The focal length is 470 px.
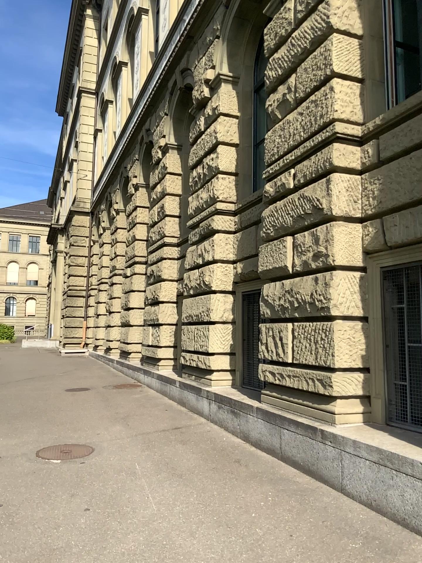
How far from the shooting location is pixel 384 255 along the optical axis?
4.58 m

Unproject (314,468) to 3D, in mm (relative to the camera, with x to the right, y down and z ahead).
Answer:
(978, 1811, 4414)

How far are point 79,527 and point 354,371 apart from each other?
9.29 ft

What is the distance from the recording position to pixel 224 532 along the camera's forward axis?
343 centimetres

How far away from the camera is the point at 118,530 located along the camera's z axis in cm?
343

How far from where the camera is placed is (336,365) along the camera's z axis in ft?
15.5

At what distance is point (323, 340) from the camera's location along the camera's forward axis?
4812mm

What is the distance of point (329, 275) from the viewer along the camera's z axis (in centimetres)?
486

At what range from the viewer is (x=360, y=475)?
392 cm

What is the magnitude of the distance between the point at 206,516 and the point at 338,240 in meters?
2.89

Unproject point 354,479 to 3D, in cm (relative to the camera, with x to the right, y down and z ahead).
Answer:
(121, 172, 397)

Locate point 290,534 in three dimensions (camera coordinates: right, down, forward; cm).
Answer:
(59, 192, 349)

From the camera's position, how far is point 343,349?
4730mm

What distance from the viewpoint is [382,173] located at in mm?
4543
